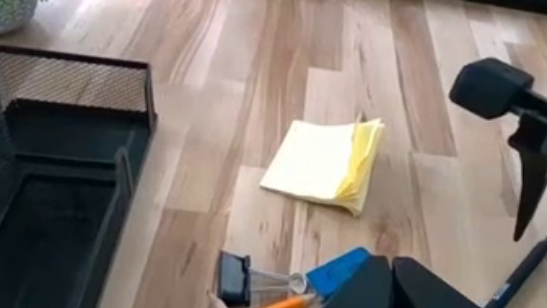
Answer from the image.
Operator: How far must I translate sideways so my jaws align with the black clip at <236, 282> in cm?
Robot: About 7.8 cm left.
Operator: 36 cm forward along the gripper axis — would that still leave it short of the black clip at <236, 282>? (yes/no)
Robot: no
